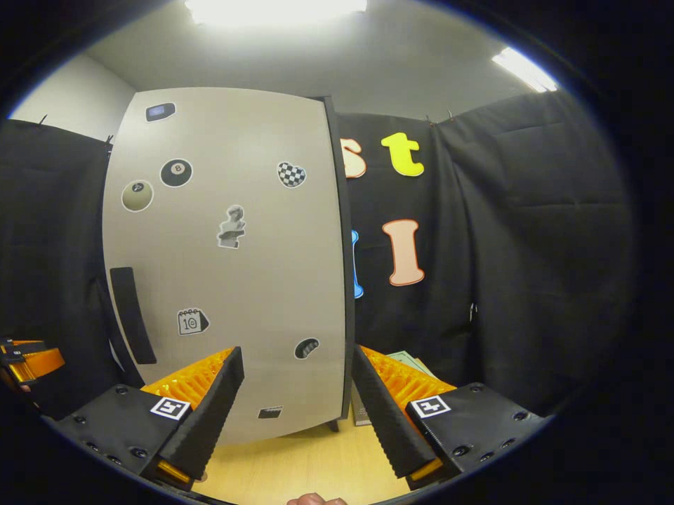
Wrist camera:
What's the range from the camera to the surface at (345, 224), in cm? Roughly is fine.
36 cm.
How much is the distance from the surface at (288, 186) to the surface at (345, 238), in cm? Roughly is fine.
13 cm.
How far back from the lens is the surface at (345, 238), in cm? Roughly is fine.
36 cm.
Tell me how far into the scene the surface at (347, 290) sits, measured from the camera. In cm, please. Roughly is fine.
37 cm.
